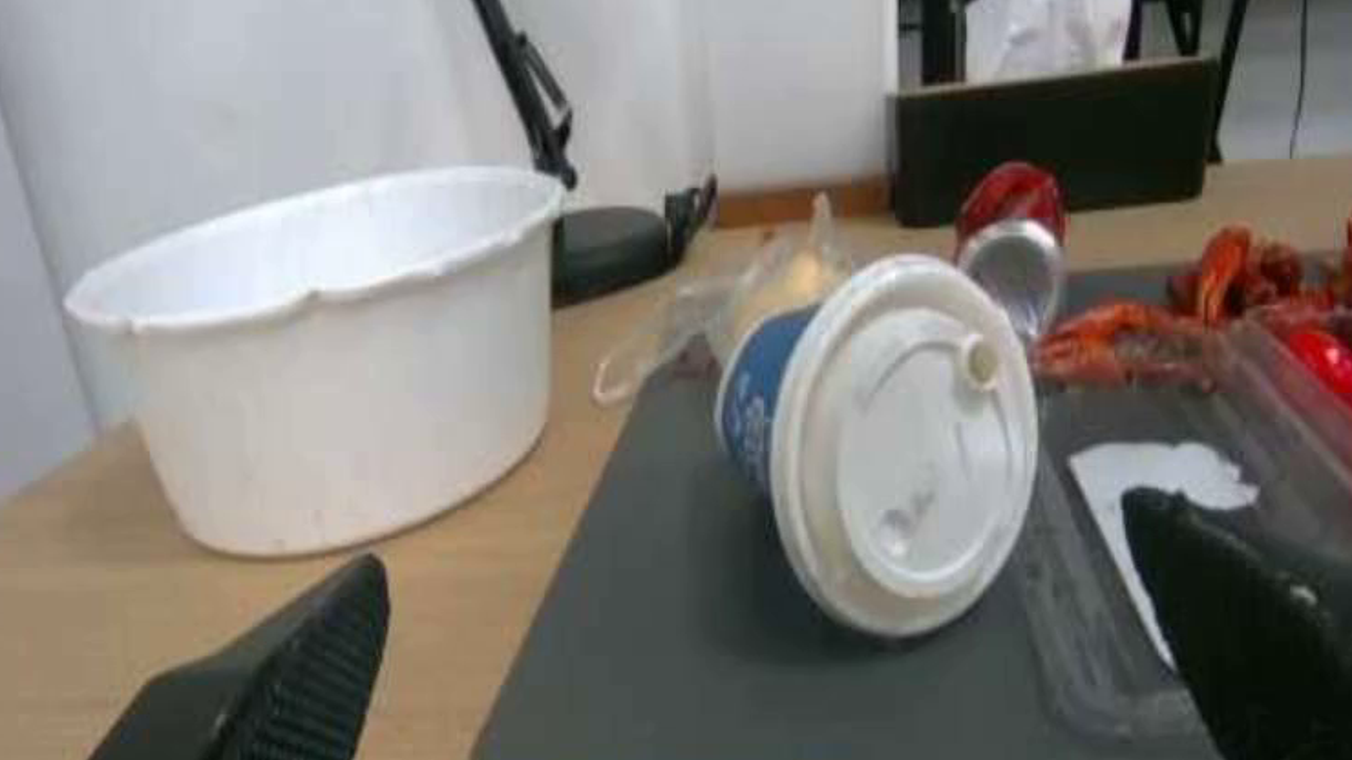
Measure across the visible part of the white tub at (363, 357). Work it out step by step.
Real size ≈ 18.4 cm
Edge pixels: (140, 425), (549, 302)
Size in the image = √((549 − 140)² + (425 − 302)²) = 427 px
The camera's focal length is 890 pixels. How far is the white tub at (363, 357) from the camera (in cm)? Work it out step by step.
Distance from the camera = focal length × real size ÷ size in the image = 890 × 18.4 ÷ 427 = 38.4 cm
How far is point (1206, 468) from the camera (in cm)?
32.9
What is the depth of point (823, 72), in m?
0.74
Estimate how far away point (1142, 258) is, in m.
0.57
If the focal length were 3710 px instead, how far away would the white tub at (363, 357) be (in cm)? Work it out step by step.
Distance from the camera = focal length × real size ÷ size in the image = 3710 × 18.4 ÷ 427 = 159.9 cm
